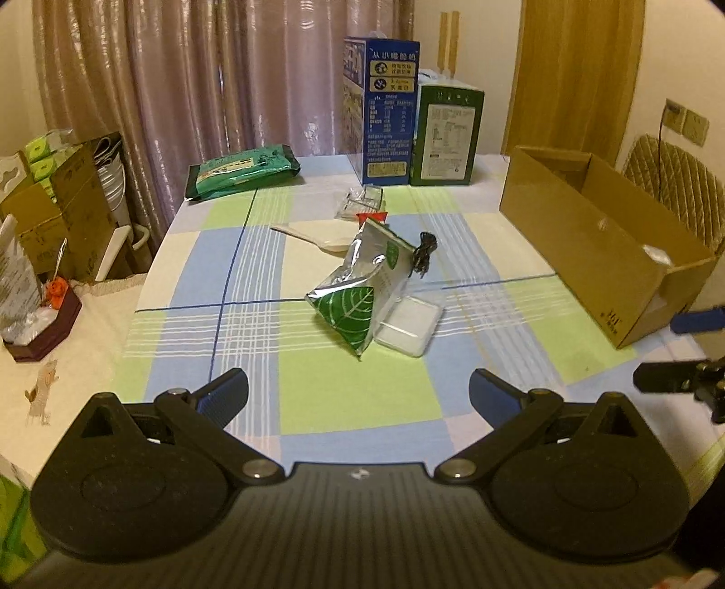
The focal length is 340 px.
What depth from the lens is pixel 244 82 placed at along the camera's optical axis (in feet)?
3.972

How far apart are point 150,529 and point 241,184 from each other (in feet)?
2.076

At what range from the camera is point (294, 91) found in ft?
4.291

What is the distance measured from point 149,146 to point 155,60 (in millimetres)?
422

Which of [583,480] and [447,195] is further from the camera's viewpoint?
[447,195]

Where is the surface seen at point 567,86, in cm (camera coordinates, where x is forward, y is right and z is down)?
(66.7, 56.5, -55.3)

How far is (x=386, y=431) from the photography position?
0.281m

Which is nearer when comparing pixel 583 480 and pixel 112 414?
pixel 583 480

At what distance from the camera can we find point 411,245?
0.466m

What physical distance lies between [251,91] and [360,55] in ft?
3.366

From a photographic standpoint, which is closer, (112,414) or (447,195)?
(112,414)

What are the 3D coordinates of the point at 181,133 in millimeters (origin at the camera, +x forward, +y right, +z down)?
(1294, -826, -728)

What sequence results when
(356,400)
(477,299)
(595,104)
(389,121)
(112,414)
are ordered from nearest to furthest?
(112,414) → (356,400) → (477,299) → (389,121) → (595,104)

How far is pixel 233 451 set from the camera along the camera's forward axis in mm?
65

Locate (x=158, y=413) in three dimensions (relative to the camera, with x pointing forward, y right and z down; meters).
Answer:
(0.078, -0.056, 0.035)

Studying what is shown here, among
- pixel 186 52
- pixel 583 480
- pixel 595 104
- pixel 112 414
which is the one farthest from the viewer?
pixel 186 52

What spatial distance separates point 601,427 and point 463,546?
5.4 centimetres

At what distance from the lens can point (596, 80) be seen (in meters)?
0.652

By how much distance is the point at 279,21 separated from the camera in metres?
1.077

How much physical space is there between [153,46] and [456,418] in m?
1.662

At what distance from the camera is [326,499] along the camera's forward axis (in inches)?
2.04

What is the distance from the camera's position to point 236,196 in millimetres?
590

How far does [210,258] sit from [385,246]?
0.253 meters
